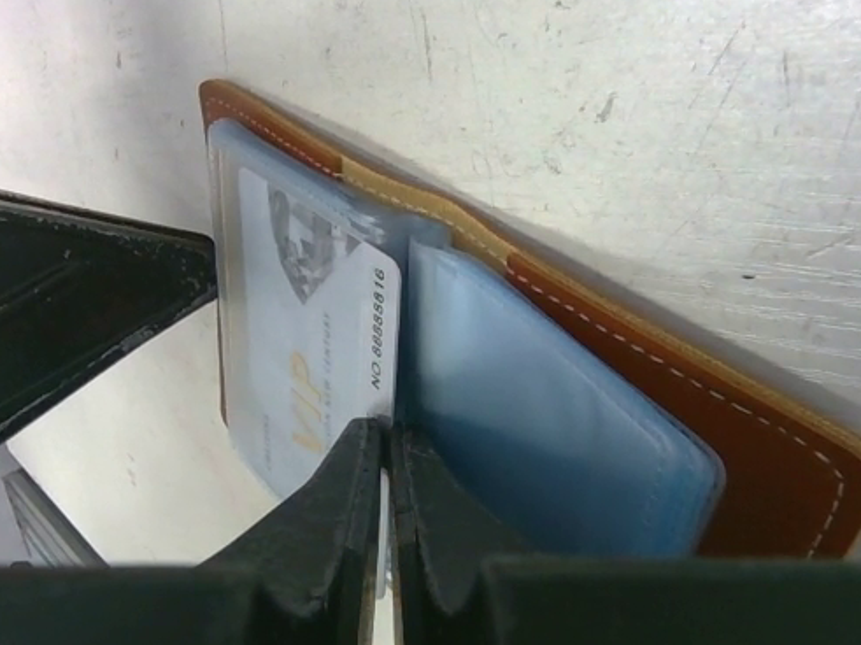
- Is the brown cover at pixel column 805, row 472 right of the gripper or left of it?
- right
